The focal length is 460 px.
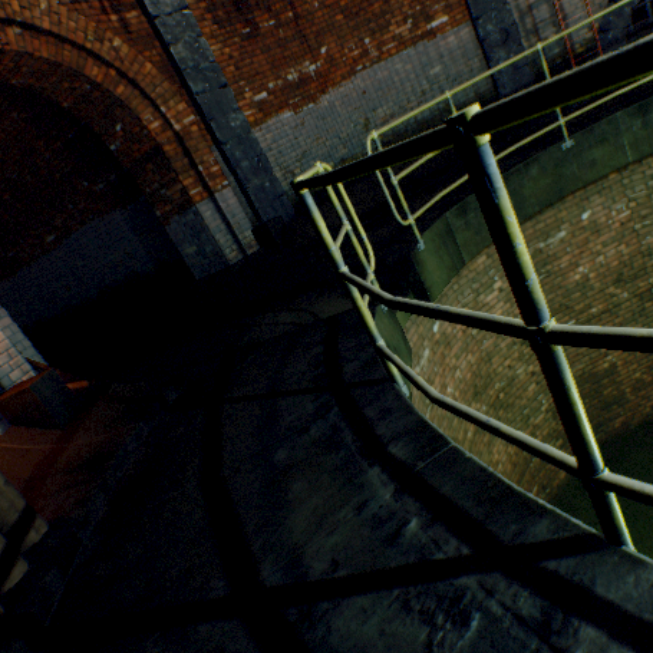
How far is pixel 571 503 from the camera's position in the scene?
25.3 ft

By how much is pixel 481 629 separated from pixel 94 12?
8.04 metres

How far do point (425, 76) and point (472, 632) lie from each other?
9504 millimetres

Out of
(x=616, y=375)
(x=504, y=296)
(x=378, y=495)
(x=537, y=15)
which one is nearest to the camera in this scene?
(x=378, y=495)

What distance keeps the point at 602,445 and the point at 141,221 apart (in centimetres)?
921

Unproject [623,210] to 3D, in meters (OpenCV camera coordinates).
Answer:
(4.39, -1.73, 6.69)

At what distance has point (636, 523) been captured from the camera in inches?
337

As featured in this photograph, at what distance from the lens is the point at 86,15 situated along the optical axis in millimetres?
6163

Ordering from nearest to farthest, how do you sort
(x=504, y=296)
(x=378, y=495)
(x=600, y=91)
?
(x=600, y=91) < (x=378, y=495) < (x=504, y=296)

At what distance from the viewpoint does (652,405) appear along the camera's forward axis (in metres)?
7.82

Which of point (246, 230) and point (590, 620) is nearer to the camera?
point (590, 620)

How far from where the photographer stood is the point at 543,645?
117 centimetres

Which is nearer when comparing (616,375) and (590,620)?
(590,620)

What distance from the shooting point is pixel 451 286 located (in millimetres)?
6044

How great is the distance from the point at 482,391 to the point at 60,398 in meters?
5.07

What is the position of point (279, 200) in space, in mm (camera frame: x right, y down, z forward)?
(-809, -2198, 7856)

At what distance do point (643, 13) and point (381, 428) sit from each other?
9915 mm

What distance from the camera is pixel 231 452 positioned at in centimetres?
280

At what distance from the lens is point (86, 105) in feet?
21.5

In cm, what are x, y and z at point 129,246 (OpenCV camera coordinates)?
(-391, -163, 914)

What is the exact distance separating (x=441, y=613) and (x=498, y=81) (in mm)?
9661

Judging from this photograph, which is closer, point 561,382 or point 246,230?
point 561,382

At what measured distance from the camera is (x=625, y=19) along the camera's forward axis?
7.96 m
